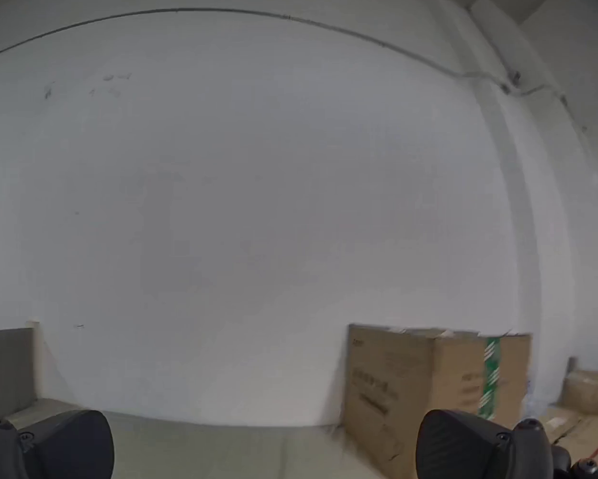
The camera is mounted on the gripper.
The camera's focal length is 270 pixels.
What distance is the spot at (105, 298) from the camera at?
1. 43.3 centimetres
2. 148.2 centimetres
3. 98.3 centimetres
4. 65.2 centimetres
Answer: 3
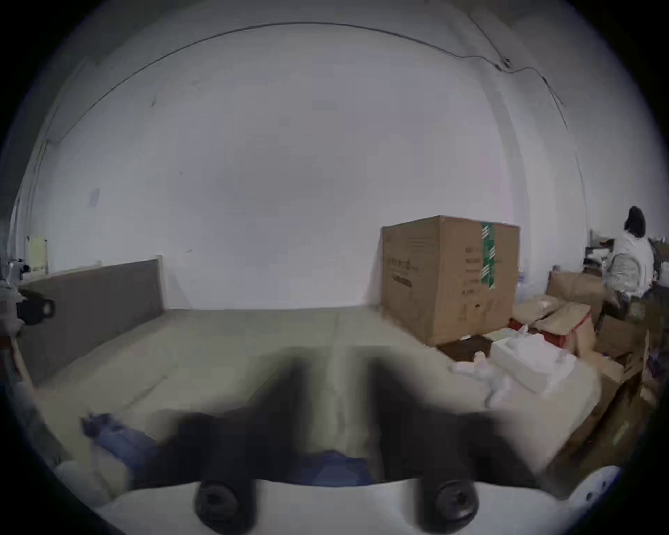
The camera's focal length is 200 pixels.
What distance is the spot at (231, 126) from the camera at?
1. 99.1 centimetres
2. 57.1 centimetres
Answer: 1
